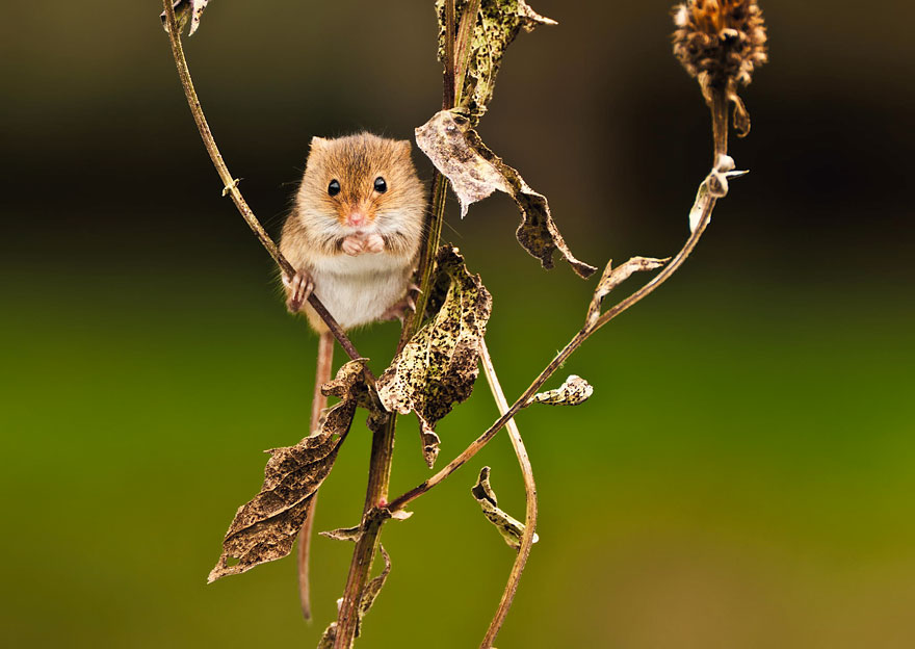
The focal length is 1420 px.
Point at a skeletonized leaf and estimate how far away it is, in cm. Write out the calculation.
Position in the image: (293, 482)
Edges: (210, 581), (364, 361)
Size in the image = √((364 − 210)² + (581 − 361)²) = 269 px
Real size ≈ 5.2 cm
Depth = focal length × real size ÷ size in the image = 1420 × 5.2 ÷ 269 = 27.4 cm
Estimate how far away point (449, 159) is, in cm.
25.7
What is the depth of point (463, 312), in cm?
27.3
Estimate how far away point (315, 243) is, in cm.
39.4
